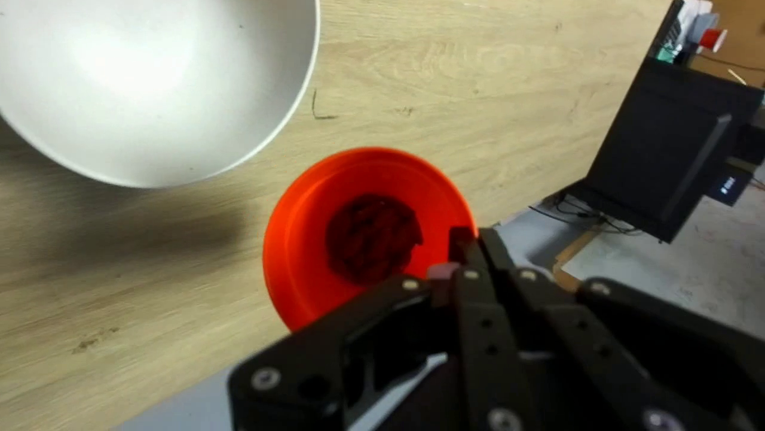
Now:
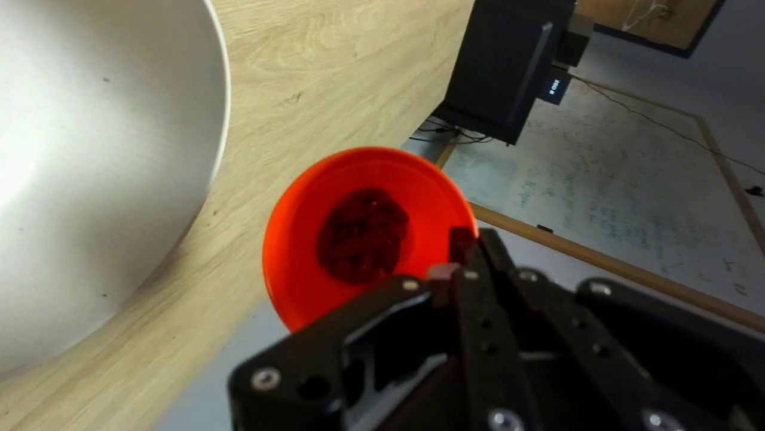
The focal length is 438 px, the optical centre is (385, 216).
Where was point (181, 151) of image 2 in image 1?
[278, 86]
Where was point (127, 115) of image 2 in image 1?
[250, 56]
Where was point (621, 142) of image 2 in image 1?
out of view
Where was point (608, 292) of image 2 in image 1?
on the gripper
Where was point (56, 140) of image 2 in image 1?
[200, 63]
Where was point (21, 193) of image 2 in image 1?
[169, 91]
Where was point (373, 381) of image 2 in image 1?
on the gripper
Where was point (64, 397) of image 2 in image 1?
[161, 285]
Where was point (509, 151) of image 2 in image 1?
[663, 250]
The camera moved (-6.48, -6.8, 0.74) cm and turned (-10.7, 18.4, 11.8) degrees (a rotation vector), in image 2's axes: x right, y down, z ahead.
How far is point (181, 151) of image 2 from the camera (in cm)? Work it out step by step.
Match in image 1: (278, 86)
Lens distortion: small
Without the rotation = (278, 86) rotated by (10.7, -18.4, -11.8) degrees = (51, 8)
Disparity in y = 8 - 151 = -143 px
Pixels from centre = 8 - 216 = -208 px
Depth = (focal length * move down - pixels from centre * move ahead) / disparity = (438 * (-6.8) - (-208) * 0.74) / (-143) = (-2978.4 - (-153.92)) / (-143) = -2824.48 / (-143) = 19.8 cm
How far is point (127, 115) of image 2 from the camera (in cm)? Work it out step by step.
Match in image 1: (250, 56)
Lens distortion: small
Without the rotation = (250, 56) rotated by (10.7, -18.4, -11.8) degrees = (-4, -30)
Disparity in y = -30 - 115 = -145 px
Pixels from centre = -30 - 216 = -246 px
Depth = (focal length * move down - pixels from centre * move ahead) / disparity = (438 * (-6.8) - (-246) * 0.74) / (-145) = (-2978.4 - (-182.04)) / (-145) = -2796.36 / (-145) = 19.3 cm
